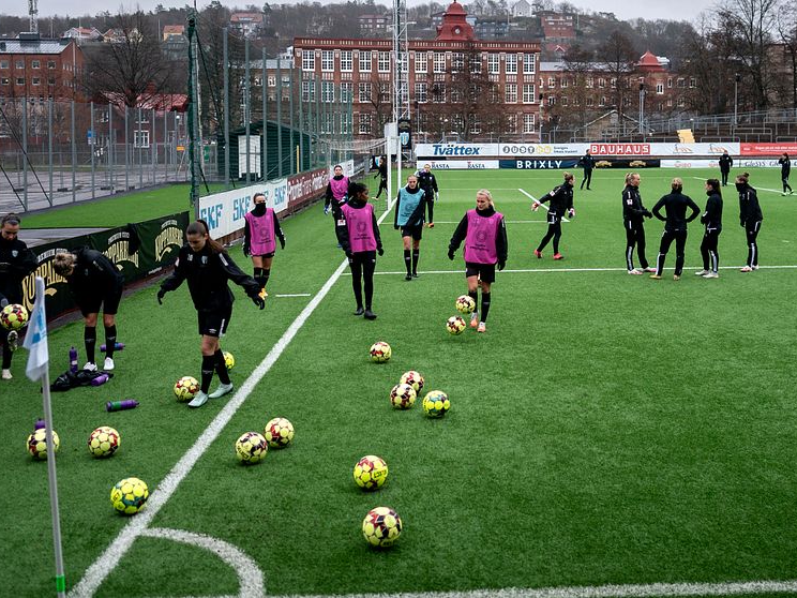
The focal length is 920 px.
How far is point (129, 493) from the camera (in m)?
7.123
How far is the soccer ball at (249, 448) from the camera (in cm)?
816.4
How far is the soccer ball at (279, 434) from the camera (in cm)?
866.4
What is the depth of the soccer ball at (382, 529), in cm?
638.3
